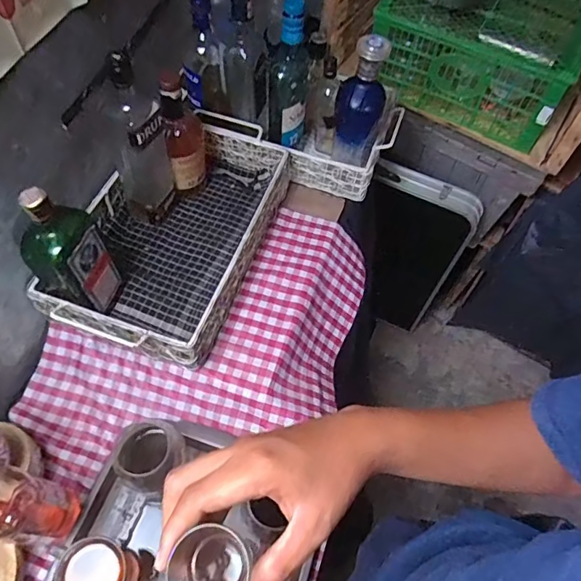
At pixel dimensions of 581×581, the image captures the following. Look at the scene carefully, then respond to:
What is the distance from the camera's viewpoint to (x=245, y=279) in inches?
30.84

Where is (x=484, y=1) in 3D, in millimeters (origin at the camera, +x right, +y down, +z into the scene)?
(439, -653, 1093)

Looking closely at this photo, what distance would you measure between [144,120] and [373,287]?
0.940 meters

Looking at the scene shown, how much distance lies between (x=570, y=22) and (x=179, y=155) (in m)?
0.931

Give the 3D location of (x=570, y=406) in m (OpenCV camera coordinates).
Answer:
(0.213, 0.088, 0.367)

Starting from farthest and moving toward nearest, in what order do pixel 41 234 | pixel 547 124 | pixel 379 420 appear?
pixel 547 124 > pixel 41 234 > pixel 379 420

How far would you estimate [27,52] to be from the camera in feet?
1.812

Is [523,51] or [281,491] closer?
[281,491]

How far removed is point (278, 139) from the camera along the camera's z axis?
86.7cm

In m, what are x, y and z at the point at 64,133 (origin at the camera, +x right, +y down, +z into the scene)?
(-0.303, -0.209, 0.647)

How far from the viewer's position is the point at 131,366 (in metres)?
0.712

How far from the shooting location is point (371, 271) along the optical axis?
1401mm

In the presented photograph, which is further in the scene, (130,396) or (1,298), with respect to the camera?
(130,396)

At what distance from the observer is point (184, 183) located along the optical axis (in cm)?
80.8

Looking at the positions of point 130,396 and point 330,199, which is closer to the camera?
point 130,396

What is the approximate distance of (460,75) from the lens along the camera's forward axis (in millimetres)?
1015

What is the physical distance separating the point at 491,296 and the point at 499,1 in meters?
0.762

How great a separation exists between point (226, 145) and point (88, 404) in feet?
1.607

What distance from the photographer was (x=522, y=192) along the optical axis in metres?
1.093

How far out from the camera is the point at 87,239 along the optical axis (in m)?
0.635

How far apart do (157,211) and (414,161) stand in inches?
24.78

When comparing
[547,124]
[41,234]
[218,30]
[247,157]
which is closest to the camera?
[41,234]

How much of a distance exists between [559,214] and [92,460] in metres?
0.999
